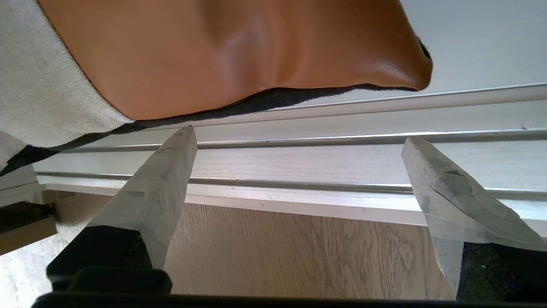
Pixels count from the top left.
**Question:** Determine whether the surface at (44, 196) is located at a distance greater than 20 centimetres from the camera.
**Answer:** yes

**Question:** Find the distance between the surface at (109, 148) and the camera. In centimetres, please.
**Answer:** Looks like 39.0 centimetres.

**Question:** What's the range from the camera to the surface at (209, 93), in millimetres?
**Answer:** It's 187 millimetres away.

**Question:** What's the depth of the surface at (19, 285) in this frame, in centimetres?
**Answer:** It's about 86.7 centimetres away.

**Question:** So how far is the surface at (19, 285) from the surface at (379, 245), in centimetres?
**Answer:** roughly 112.8 centimetres

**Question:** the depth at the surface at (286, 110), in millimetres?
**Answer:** That's 254 millimetres.

